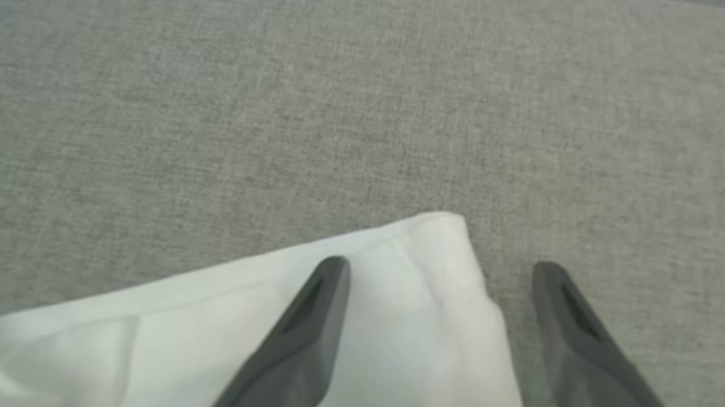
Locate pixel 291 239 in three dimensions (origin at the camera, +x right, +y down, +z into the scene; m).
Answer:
(-0.016, 0.009, 0.114)

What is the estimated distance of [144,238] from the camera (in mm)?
117

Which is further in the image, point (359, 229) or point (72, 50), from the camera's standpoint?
point (72, 50)

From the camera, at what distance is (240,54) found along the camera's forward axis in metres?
0.14

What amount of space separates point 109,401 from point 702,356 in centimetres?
13.2

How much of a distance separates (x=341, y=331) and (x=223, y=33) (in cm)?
9.0

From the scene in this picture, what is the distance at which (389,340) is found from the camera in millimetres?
103

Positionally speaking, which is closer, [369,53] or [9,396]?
[9,396]

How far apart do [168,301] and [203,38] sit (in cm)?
7.3

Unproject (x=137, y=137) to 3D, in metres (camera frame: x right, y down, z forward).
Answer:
(-0.055, -0.016, 0.127)

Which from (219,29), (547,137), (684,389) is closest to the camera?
(684,389)

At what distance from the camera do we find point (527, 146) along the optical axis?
0.383 ft

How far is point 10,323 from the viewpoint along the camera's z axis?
0.358ft

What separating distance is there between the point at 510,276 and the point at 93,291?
0.10 meters

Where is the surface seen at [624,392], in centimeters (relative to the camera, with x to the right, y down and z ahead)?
(4.0, 2.9, 6.5)

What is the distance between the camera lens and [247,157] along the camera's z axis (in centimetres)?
12.3

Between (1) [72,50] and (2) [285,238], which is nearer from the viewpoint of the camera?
(2) [285,238]

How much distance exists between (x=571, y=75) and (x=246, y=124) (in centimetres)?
8.8

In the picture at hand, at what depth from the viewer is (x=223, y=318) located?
10.8 cm

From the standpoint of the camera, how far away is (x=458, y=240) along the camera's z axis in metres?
0.11

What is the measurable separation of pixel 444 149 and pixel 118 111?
83 mm

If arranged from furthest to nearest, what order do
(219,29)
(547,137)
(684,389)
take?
(219,29) → (547,137) → (684,389)

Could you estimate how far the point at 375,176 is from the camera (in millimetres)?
117
